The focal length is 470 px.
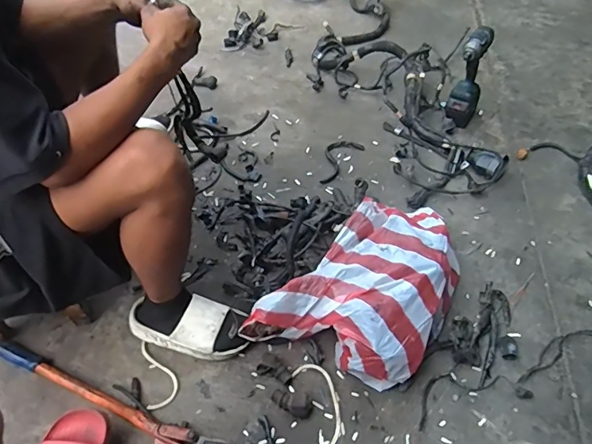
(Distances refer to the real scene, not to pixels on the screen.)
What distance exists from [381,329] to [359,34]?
1.25 m

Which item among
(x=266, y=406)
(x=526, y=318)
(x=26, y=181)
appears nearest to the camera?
(x=26, y=181)

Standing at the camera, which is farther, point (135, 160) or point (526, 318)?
point (526, 318)

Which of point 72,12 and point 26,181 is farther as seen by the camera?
point 72,12

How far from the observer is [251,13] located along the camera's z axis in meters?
1.83

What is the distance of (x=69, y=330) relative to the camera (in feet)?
3.33

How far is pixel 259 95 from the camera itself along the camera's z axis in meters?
1.53

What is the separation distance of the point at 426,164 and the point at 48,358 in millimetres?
1063

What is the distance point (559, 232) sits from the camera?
3.796 ft

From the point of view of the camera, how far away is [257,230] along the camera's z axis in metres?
1.18

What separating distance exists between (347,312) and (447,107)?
2.730ft

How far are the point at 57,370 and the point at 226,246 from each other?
0.45 m

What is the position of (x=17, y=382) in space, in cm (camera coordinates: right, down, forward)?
(-56.3, 32.4, 94.0)

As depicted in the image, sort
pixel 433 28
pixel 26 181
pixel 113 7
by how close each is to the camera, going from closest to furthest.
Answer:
pixel 26 181 < pixel 113 7 < pixel 433 28

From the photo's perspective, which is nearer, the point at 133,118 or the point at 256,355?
the point at 133,118

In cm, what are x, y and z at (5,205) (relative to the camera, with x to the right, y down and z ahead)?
(-41.7, -2.3, 66.7)

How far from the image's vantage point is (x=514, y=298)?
3.451 feet

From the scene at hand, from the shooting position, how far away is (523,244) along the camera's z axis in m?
1.15

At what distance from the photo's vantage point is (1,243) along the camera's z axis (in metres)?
0.71

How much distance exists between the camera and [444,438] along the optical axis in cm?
88.1

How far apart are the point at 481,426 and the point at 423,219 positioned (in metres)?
0.44

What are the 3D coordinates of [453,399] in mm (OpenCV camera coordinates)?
(311, 350, 920)

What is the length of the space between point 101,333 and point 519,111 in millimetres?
1357
